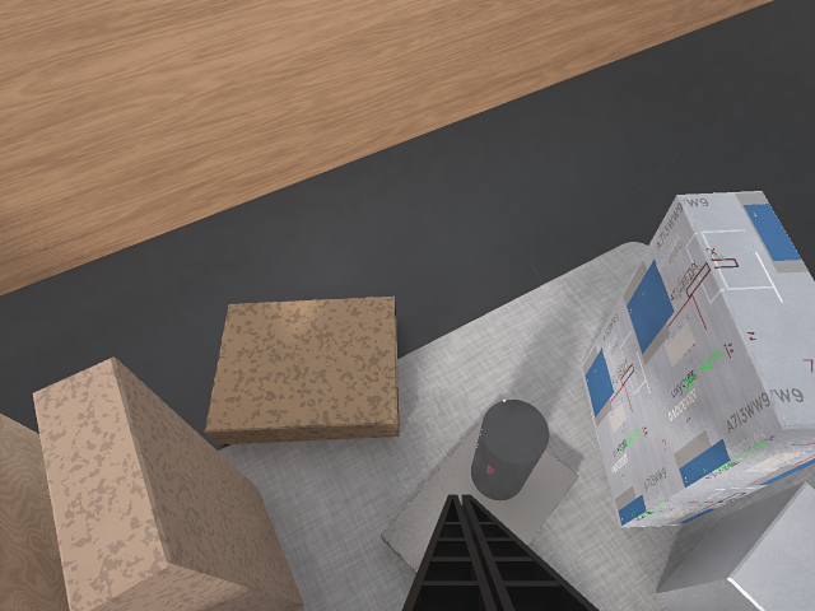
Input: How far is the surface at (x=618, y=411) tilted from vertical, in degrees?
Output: 0
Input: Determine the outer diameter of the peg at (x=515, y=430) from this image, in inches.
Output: 1
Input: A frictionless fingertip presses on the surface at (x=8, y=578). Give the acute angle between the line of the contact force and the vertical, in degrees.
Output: 90
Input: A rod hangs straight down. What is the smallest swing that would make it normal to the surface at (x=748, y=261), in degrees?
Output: 0
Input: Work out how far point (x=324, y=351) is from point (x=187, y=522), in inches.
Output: 6
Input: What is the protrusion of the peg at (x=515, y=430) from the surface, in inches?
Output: 2
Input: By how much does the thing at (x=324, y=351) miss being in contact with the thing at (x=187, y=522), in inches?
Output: 1
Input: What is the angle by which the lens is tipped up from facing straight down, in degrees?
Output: 33
